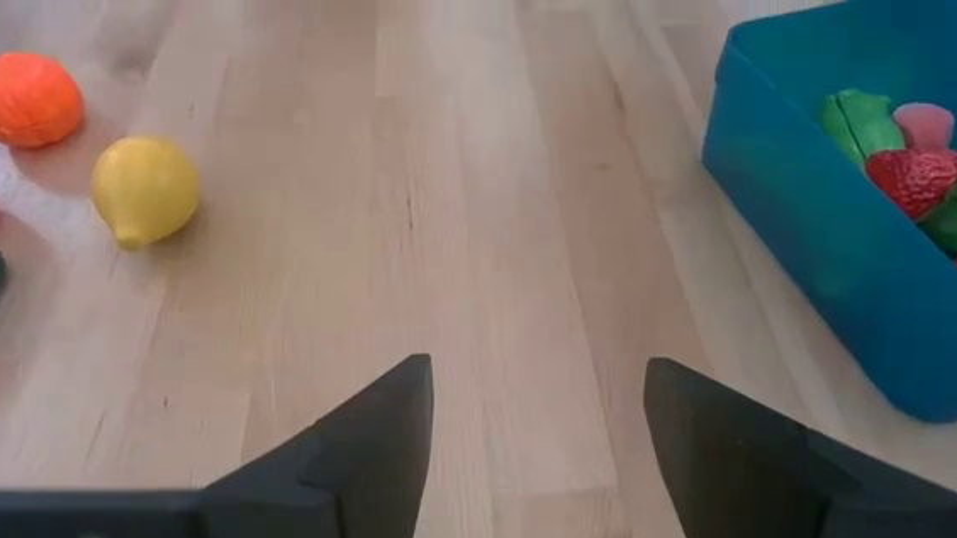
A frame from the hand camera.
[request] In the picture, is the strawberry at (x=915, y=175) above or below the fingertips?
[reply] above
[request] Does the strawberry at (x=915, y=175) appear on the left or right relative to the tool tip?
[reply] right
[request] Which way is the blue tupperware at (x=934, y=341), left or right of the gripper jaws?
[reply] right
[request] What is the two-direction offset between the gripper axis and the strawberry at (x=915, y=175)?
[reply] 16.9 cm to the right, then 2.5 cm up
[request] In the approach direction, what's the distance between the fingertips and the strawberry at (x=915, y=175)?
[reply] 13.6 cm
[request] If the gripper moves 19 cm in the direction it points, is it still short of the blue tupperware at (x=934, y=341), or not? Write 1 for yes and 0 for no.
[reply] 0
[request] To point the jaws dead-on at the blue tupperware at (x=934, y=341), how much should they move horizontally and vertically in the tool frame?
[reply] 14.9 cm to the right, then 2.6 cm down
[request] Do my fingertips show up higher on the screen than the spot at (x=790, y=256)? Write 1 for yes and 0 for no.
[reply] 0
